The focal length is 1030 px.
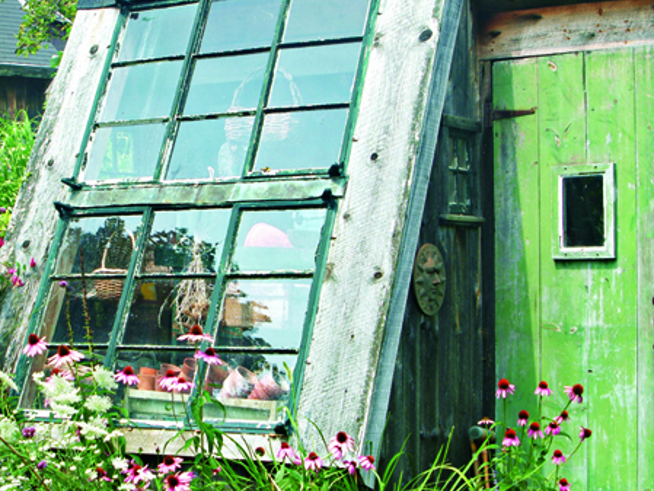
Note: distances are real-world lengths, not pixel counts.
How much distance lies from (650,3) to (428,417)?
2183 millimetres

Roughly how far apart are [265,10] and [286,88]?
0.49 meters

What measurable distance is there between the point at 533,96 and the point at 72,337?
2484 millimetres

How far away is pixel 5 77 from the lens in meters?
15.2

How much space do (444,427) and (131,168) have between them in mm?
1902

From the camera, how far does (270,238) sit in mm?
4445

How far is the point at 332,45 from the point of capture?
4.82m

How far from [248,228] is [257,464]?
3.71 ft

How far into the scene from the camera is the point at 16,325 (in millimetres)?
4653

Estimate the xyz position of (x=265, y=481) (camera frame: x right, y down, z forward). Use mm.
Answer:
(-216, 828, 3595)

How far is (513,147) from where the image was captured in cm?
511

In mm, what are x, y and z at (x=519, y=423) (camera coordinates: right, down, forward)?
(881, 820, 4836)

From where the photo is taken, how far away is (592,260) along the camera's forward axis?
194 inches

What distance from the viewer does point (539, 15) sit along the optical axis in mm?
5122

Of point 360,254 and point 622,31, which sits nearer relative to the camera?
point 360,254

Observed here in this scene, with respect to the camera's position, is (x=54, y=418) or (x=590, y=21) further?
(x=590, y=21)

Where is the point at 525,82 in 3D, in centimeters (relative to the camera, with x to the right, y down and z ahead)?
(95, -79, 511)

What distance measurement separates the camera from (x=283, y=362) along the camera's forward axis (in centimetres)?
417

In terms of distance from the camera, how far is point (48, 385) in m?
3.48

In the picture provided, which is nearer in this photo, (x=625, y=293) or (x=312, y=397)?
(x=312, y=397)

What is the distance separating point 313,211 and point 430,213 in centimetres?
52
